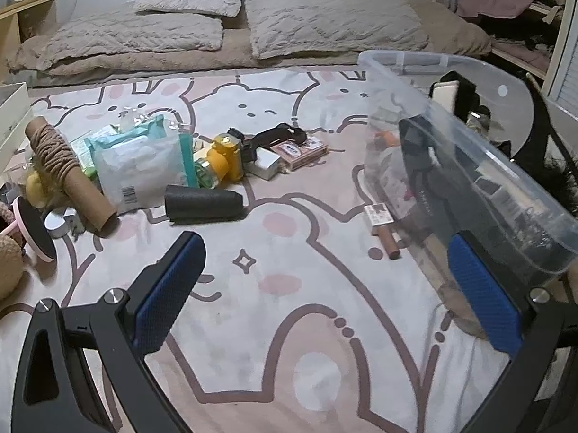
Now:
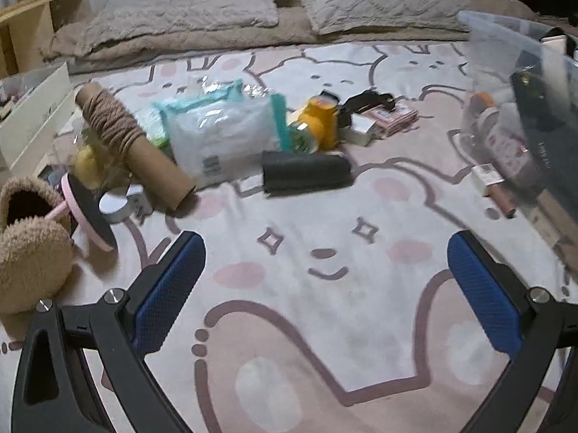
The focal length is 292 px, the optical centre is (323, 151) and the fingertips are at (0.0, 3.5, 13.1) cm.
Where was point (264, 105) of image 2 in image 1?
[174, 143]
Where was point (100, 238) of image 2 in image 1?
[41, 251]
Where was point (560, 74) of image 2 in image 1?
[444, 124]
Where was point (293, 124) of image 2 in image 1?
[198, 160]
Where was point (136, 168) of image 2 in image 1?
[70, 194]
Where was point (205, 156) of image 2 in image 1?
[124, 187]
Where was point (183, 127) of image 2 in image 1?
[107, 161]
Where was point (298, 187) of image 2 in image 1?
[196, 218]
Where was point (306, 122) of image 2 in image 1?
[210, 159]
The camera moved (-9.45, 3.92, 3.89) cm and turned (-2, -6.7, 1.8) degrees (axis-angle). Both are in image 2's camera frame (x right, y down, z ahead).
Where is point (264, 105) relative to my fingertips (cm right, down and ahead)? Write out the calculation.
Same point in image 1: (174, 143)
Lens distortion: too large to triangulate
Depth by eye ≈ 35.8 cm
Right of the camera ≈ -7.4 cm
Down from the camera ≈ -5.7 cm
From the fingertips = (right, down, depth) − fingertips = (-7.4, -5.7, 35.8) − (0.0, 3.5, 13.1) = (-7.4, -9.2, 22.7) cm
Would the fingertips close on that exact spot? no
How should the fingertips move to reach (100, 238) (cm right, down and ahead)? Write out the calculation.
Same point in image 1: (41, 251)
Lens distortion: too large to triangulate
Depth by eye ≈ 21.1 cm
Right of the camera ≈ -21.6 cm
Down from the camera ≈ 8.4 cm
From the fingertips = (right, down, depth) − fingertips = (-21.6, 8.4, 21.1) − (0.0, 3.5, 13.1) = (-21.6, 4.9, 8.0) cm
Would the fingertips close on that exact spot? no
